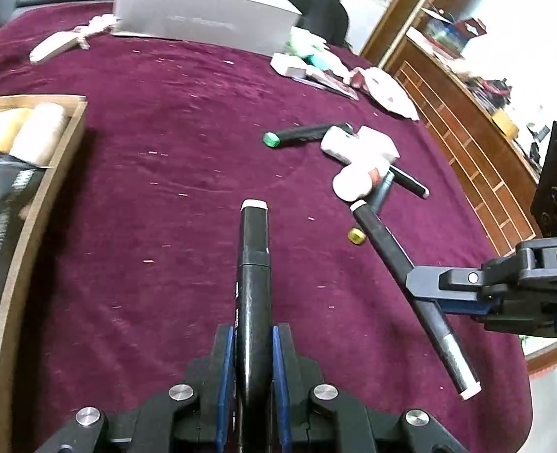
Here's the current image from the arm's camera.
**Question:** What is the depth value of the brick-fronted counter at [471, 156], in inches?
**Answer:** 35.5 inches

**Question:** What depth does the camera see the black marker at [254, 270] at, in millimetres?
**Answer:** 130 millimetres

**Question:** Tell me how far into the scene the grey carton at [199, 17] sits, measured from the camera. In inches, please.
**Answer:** 14.8 inches

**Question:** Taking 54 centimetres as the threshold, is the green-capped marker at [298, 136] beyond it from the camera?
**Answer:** nope

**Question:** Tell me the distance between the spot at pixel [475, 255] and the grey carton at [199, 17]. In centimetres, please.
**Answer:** 53.9 centimetres

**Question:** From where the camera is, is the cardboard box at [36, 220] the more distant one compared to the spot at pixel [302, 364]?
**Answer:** yep

